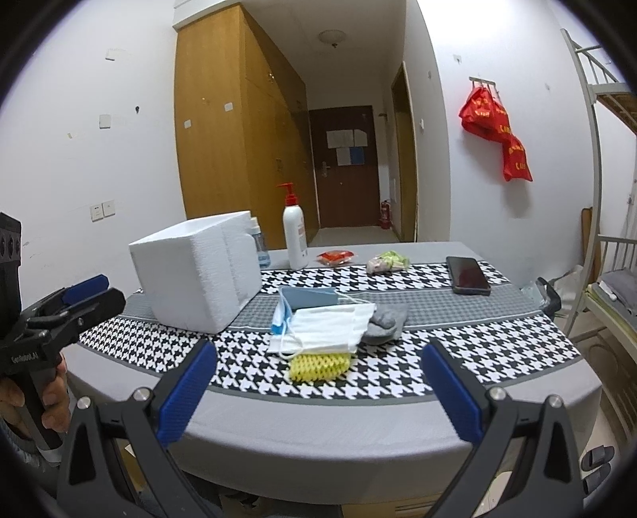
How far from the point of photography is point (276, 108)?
195.1 cm

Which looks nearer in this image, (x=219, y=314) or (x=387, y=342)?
(x=387, y=342)

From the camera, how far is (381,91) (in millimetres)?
3025

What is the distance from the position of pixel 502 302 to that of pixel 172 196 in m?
1.890

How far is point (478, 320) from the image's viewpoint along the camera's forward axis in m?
0.310

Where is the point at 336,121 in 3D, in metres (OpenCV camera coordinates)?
(0.286, -2.411, 3.411)

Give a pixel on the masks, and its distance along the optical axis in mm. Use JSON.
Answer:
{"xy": [324, 325], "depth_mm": 302}

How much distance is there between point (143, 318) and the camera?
16.06 inches

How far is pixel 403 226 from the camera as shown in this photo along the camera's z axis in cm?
287.6

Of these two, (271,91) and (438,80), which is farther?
(271,91)

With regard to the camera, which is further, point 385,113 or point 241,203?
point 385,113

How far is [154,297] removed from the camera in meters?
0.358

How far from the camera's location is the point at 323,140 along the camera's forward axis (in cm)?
356.9

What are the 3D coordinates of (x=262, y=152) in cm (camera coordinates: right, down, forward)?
(-43.8, -92.9, 171.9)

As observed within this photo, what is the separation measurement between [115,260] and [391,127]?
326.0cm

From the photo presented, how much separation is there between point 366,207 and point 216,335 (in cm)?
386.5

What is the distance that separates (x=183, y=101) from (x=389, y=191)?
3.188 meters

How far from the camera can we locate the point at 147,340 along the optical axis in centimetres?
34.1
